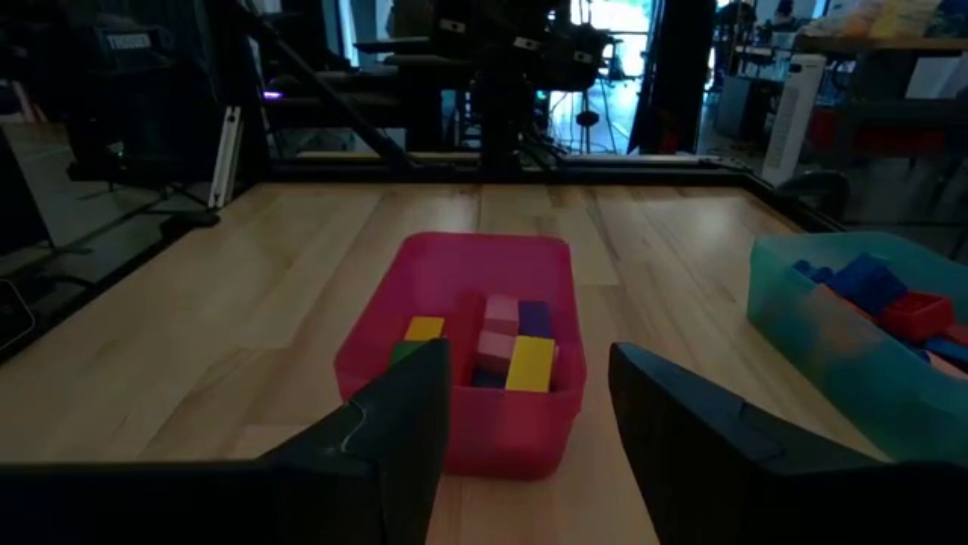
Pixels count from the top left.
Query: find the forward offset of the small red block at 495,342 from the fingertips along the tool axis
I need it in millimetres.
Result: Something like 187 millimetres.
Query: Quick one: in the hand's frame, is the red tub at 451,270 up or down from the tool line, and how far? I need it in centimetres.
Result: The gripper's vertical error to the red tub at 451,270, expressed in its own frame, is 8.0 centimetres down.
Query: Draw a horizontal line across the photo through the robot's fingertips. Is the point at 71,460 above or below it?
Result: In the photo, the point at 71,460 is below the robot's fingertips.
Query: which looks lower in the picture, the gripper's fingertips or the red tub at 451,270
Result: In the picture, the gripper's fingertips appear lower than the red tub at 451,270.
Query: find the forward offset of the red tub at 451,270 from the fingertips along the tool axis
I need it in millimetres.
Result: Something like 277 millimetres.
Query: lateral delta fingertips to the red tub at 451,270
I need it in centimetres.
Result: 4.1 centimetres left.
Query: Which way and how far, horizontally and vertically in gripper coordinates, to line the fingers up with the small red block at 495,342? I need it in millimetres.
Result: It's 7 millimetres left and 97 millimetres down in the gripper's frame.
